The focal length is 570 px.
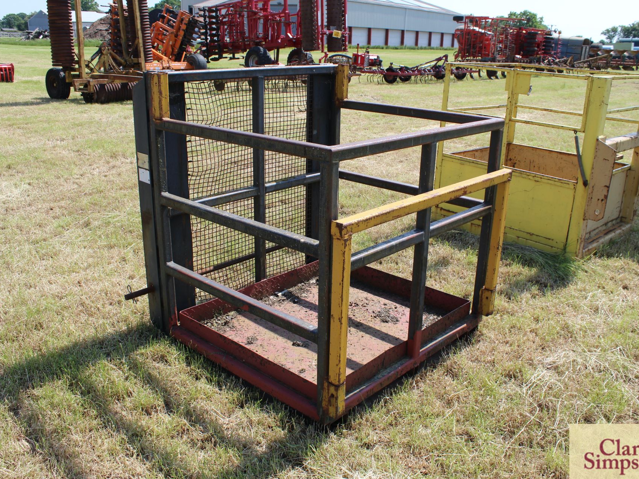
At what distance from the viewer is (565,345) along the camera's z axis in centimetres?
318

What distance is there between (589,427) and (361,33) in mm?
51806

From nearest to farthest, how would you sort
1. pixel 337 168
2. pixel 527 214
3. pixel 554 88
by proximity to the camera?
pixel 337 168
pixel 527 214
pixel 554 88

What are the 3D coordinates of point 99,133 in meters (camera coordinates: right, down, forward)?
(-3.26, -1.57, 8.54)

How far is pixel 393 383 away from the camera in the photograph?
9.30 feet

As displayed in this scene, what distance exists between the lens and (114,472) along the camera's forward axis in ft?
7.41

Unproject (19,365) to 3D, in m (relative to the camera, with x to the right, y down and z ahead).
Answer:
(-1.51, 0.64, 2.91)

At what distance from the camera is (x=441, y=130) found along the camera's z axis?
8.22 feet

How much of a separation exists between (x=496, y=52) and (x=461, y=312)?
70.6 ft

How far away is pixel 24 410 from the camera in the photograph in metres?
2.59

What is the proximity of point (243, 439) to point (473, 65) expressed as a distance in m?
3.64

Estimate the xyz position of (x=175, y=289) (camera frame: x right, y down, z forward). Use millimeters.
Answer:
(-813, 281, 3258)

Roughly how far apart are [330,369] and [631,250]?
130 inches

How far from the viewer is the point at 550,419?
260cm

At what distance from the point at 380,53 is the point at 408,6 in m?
17.0

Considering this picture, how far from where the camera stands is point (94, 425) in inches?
98.2

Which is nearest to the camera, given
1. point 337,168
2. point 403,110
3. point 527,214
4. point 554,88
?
point 337,168

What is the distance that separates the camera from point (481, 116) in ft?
10.3

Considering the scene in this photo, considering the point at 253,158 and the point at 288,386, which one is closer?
the point at 288,386

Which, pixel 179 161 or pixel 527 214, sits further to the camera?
pixel 527 214

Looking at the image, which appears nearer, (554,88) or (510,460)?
(510,460)

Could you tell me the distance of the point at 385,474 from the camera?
2.25 m

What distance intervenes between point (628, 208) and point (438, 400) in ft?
10.4
